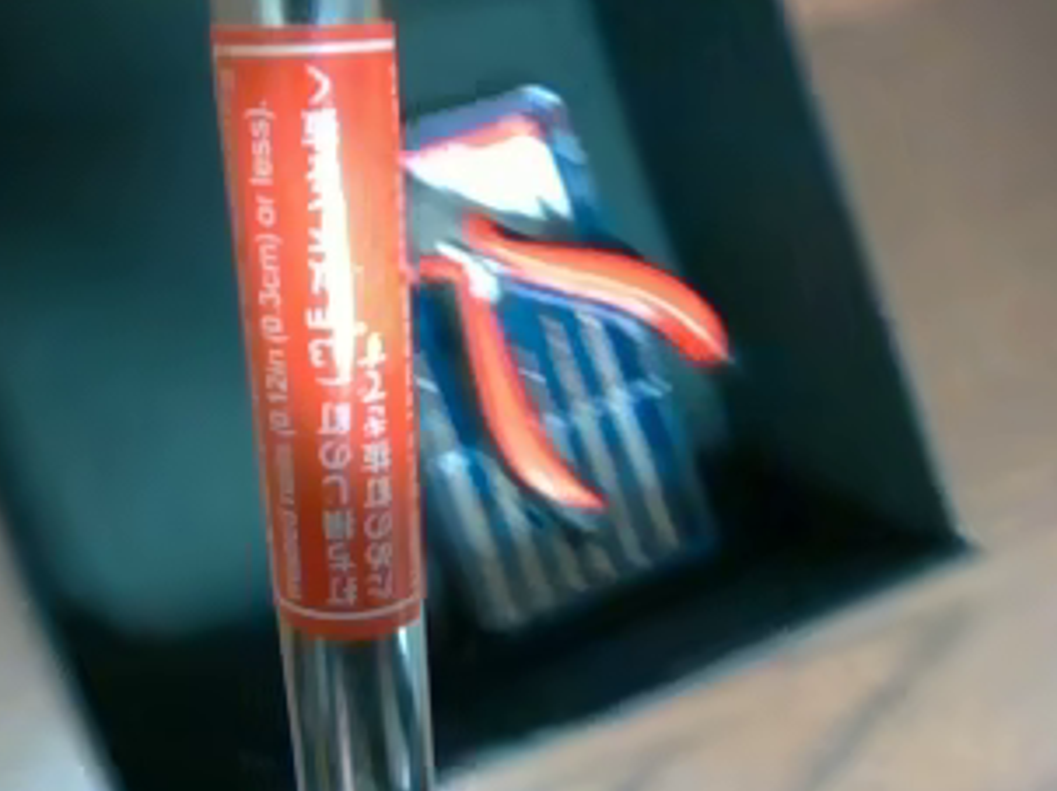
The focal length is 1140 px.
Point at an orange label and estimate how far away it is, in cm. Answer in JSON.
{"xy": [306, 78], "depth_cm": 5.8}
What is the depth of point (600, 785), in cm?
31.7
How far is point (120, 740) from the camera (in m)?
0.28
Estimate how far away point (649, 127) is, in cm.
31.9
